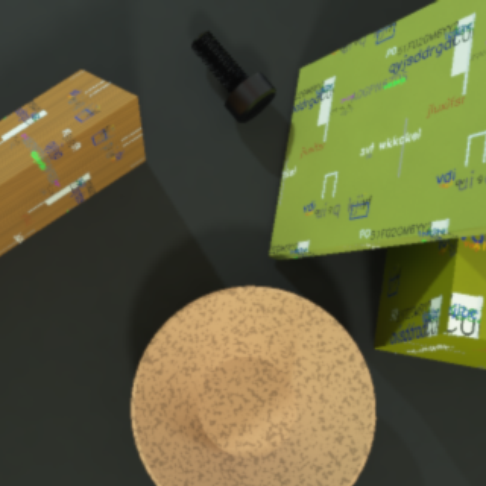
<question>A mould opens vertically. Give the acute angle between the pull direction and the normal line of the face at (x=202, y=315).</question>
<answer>~44°.</answer>
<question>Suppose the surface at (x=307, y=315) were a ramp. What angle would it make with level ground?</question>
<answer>~44°.</answer>
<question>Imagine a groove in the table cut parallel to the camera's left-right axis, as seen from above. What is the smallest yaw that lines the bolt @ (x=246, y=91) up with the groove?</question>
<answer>~51°.</answer>
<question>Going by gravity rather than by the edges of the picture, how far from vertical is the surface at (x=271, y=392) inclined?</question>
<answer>~90°.</answer>
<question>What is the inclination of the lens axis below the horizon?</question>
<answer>~77°.</answer>
